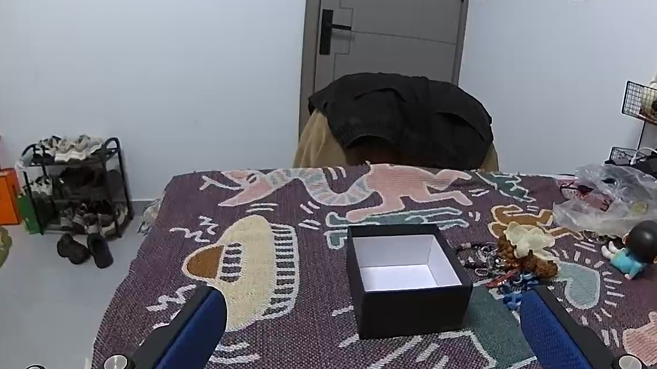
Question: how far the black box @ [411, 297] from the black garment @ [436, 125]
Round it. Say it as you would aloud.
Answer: sixty-five centimetres

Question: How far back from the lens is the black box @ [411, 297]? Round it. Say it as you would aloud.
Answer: twenty-nine centimetres

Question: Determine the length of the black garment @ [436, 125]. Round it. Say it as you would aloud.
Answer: forty-nine centimetres

